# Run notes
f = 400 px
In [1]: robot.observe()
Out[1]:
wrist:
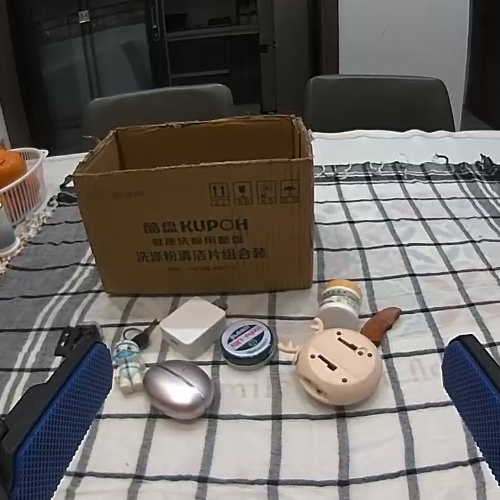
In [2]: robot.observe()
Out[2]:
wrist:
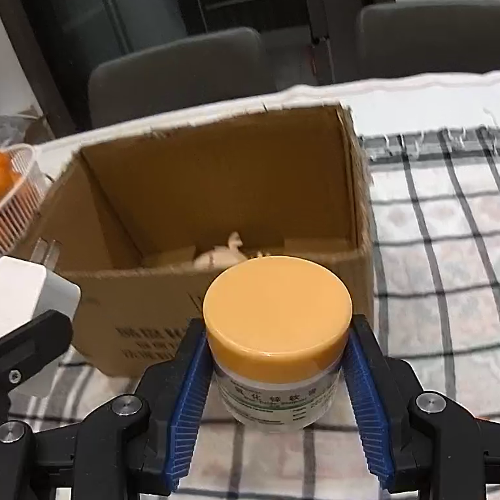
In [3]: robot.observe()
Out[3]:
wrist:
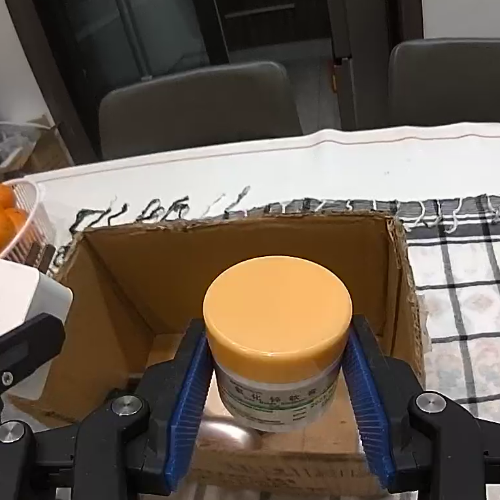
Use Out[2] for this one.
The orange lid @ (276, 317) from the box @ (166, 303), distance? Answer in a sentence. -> Taking depth into account, the orange lid @ (276, 317) and the box @ (166, 303) are 13.0 cm apart.
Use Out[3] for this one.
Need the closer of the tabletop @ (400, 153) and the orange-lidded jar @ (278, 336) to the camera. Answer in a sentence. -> Looking at the tabletop @ (400, 153) and the orange-lidded jar @ (278, 336), what sits nearer the lens is the orange-lidded jar.
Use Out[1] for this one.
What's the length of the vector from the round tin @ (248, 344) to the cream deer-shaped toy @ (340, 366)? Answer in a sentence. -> As the crow flies, the round tin @ (248, 344) to the cream deer-shaped toy @ (340, 366) is 8.5 cm.
